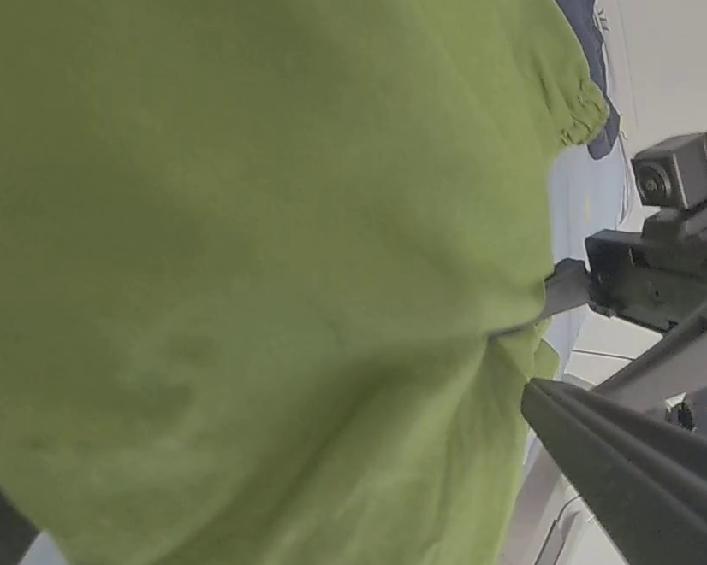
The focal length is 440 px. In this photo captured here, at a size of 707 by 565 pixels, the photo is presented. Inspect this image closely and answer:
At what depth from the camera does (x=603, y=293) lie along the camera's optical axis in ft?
0.769

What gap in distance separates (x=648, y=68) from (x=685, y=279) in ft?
2.394

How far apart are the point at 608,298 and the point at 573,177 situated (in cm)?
24.4

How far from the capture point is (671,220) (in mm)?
180

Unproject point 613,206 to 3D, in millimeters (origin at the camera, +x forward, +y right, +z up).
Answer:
(665, 425, 105)

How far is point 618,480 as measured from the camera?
0.230 feet

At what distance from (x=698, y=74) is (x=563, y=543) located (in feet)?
2.484

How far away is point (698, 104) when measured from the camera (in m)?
0.637

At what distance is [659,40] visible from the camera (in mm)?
624

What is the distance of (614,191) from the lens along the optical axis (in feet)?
2.193

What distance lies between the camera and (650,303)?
0.202 meters

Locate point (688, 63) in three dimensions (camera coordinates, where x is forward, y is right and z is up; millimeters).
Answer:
(614, 608, 346)

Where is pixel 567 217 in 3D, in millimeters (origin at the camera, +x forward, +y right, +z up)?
(409, 209, 55)

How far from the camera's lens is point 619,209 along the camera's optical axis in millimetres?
729

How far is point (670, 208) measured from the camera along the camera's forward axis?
0.186 m
